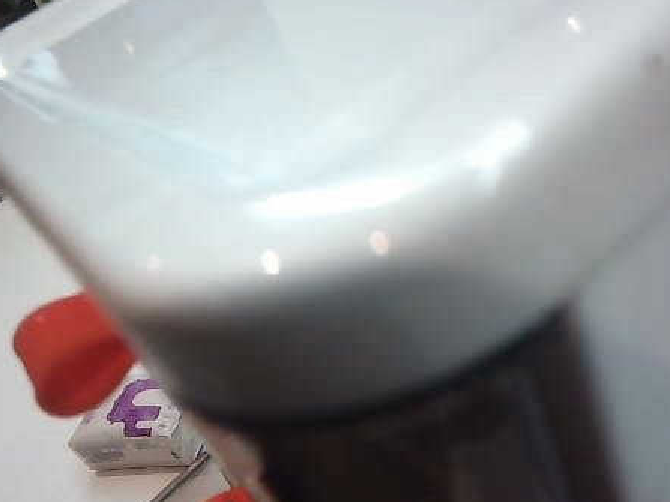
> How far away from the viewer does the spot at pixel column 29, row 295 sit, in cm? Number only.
62.7
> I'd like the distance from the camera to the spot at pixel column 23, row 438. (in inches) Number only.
18.1
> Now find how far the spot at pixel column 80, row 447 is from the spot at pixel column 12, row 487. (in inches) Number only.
3.0
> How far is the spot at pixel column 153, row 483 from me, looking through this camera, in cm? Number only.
38.0
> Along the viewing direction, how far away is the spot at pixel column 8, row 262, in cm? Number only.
70.7
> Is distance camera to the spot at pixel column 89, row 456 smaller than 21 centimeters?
No.
